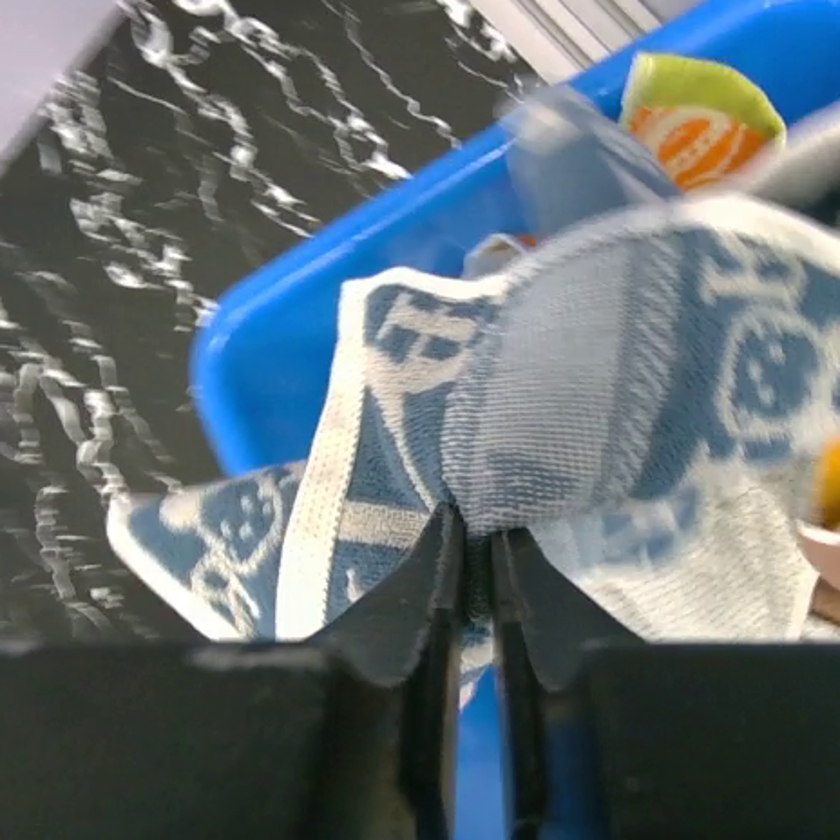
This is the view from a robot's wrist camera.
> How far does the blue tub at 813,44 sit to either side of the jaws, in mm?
Best guess: 119 millimetres right.
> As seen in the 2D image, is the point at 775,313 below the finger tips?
No.
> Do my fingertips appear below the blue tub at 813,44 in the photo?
Yes.
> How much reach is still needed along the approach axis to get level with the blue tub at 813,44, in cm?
Around 18.2 centimetres to go.
